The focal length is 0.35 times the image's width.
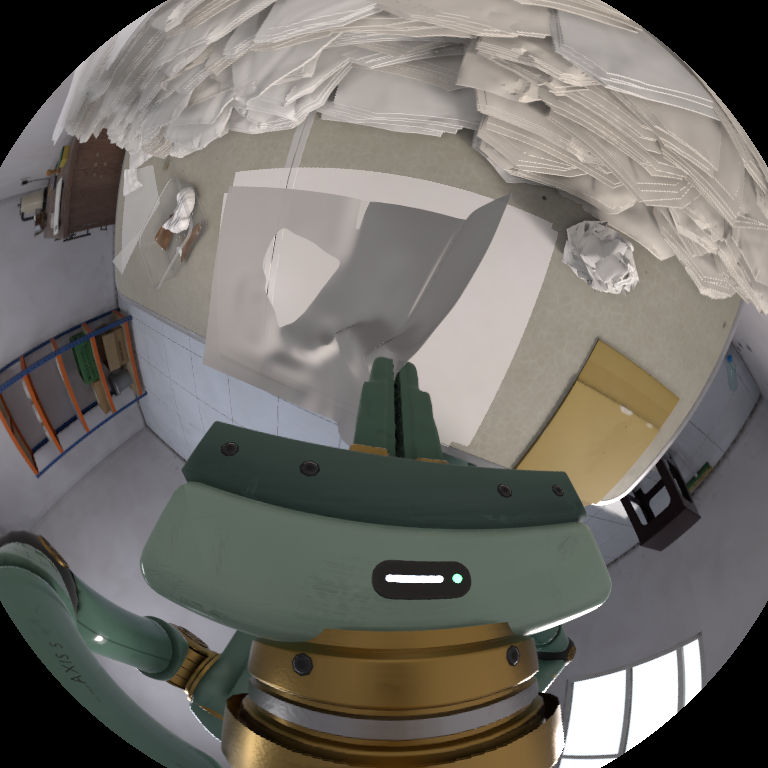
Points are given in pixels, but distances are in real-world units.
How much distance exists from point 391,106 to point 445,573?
0.302 metres

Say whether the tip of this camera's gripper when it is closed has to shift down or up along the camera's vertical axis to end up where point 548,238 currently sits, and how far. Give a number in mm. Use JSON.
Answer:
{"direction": "up", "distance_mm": 127}

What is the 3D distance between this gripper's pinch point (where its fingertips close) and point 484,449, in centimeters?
21.3

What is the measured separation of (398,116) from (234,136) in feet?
0.777

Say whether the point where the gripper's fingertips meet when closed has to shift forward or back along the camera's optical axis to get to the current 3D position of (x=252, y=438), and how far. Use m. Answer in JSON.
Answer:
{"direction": "back", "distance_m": 0.092}

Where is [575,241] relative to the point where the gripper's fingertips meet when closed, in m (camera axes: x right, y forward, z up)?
(0.155, 0.006, 0.113)

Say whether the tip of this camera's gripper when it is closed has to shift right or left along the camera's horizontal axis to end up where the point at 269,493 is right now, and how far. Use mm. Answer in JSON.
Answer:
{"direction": "left", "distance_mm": 29}

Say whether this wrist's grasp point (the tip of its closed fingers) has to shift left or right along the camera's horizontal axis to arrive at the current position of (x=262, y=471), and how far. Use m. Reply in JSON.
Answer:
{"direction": "left", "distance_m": 0.032}

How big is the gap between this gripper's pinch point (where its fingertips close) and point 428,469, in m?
0.092

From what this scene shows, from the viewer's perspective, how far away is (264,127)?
0.587 feet

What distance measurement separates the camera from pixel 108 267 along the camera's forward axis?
4.380ft

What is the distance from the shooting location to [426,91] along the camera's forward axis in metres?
0.129

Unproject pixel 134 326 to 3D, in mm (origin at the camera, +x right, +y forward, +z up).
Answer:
(-2293, 1637, 529)

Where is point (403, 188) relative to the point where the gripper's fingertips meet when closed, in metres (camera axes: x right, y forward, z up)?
(0.014, 0.050, 0.178)

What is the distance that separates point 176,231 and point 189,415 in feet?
6.944

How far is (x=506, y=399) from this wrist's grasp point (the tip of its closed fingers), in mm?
176

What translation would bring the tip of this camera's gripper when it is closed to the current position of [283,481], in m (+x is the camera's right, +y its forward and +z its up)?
(-0.027, -0.100, -0.027)

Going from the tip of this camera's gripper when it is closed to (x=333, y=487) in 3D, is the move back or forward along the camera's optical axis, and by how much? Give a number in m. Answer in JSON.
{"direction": "back", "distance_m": 0.098}

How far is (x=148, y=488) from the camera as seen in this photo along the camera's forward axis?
73.55 inches

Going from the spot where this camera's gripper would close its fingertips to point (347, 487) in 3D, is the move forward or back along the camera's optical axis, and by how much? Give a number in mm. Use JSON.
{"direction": "back", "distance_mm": 97}
